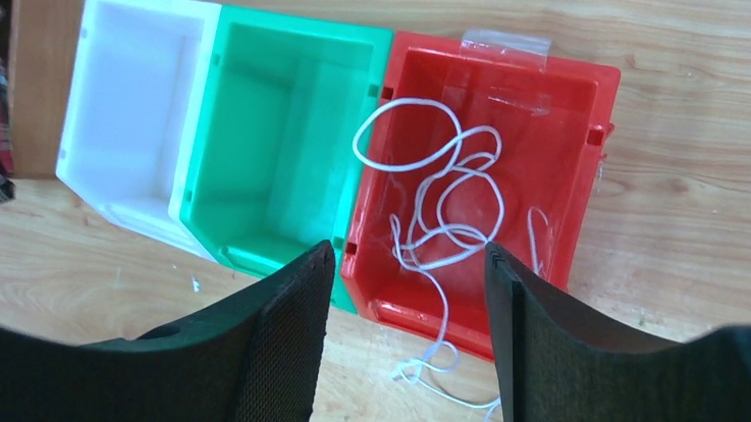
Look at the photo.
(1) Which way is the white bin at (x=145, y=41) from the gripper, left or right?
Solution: Left
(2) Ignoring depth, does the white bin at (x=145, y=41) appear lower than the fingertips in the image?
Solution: No
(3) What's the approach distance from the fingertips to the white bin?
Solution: 0.241 meters
